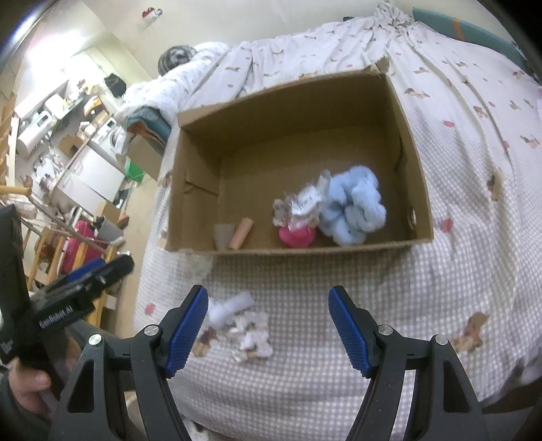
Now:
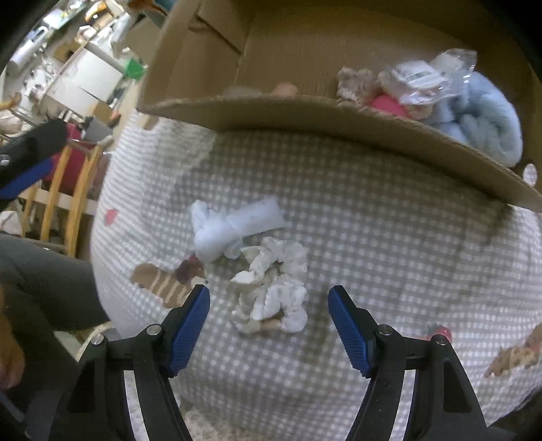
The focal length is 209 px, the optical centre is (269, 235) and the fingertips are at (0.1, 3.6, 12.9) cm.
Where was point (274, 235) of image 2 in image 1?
[250, 309]
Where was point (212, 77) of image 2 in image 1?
[204, 219]
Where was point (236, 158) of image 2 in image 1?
[225, 272]
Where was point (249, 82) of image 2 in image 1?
[227, 220]
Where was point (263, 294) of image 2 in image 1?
[244, 337]
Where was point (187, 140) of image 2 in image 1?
[197, 261]
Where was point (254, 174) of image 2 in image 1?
[236, 279]
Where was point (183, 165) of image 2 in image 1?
[197, 276]
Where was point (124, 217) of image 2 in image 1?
[160, 309]
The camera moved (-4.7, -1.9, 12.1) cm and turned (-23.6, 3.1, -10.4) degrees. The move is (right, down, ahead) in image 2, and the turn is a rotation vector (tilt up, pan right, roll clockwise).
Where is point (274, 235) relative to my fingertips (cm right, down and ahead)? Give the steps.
In image 1: (250, 309)
Lens distortion: small
Corrected for the turn = (250, 309) rotated by (23.6, -3.1, 10.4) degrees = (235, 215)
Parallax in x = 235 - 274 = -39 px
Pixels from centre = 235 - 269 = -34 px
Depth = (focal length * move right - pixels from centre * move ahead) / parallax = (209 * (-4.7) - (-34) * 12.1) / (-39) = (-982.3 - (-411.4)) / (-39) = -570.9 / (-39) = 14.6 cm
Right of the camera = (x - centre x) * depth / focal length = (274 - 269) * 14.6 / 209 = 0.3 cm
Down from the camera = (y - centre y) * depth / focal length = (235 - 235) * 14.6 / 209 = 0.0 cm
From the fingertips = (right, down, depth) - fingertips = (0.3, 0.0, 14.6) - (0.1, 3.6, 12.9) = (0.2, -3.6, 1.7) cm
Would closing now pinch that exact spot? no
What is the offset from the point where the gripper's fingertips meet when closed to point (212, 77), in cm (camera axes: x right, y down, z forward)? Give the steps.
In image 1: (204, 219)
Lens distortion: too large to triangulate
Estimated depth: about 14.0 cm
Right of the camera: about -5.0 cm
Down from the camera: about -13.9 cm
From the fingertips = (right, down, depth) - fingertips = (-5.0, -13.9, 14.0) - (0.1, 3.6, 12.9) = (-5.1, -17.5, 1.1) cm
Would closing now pinch that exact spot? no
